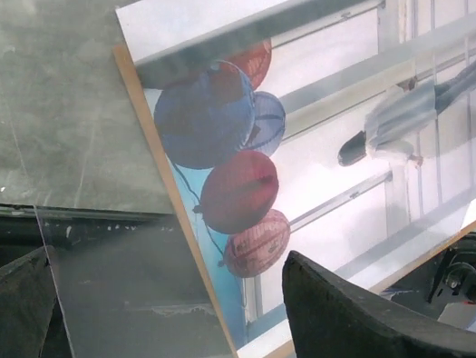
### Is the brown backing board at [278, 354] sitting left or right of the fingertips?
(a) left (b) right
b

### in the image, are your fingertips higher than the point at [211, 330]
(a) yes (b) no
a

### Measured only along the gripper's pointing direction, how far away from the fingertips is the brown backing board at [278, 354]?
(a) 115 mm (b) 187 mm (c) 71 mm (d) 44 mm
d

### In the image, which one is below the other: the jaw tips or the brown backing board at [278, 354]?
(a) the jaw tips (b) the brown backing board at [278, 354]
b

